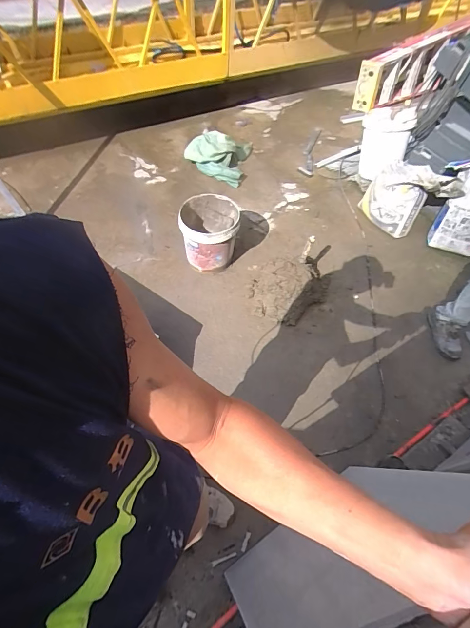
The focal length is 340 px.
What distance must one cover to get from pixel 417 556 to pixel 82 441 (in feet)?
0.87

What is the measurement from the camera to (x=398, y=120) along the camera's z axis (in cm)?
179.2

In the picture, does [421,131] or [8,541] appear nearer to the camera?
[8,541]

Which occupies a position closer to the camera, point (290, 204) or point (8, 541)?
point (8, 541)

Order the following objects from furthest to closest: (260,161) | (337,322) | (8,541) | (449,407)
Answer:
(260,161), (337,322), (449,407), (8,541)

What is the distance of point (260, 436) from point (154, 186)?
7.355ft

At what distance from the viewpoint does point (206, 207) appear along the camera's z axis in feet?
5.68

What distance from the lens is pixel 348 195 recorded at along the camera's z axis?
2.20 m

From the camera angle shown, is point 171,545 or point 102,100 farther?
point 102,100

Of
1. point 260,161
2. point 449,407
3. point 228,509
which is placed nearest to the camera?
point 228,509

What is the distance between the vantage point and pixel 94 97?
215.8cm

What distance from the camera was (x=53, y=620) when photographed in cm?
25.9

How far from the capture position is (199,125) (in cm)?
236.5

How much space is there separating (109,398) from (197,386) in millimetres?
114

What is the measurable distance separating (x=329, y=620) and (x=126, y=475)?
0.60 meters

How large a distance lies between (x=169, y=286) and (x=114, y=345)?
1599 mm

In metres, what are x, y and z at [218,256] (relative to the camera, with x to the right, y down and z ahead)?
(-0.081, -0.283, 1.670)

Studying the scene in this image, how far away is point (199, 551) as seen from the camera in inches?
45.45

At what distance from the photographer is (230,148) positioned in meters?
2.18

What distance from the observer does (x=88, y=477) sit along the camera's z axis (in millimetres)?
235

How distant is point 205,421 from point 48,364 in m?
0.18

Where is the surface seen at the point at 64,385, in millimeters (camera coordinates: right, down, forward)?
(-105, 44, 209)

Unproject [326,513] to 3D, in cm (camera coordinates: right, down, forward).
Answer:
(8.2, 17.7, 30.1)
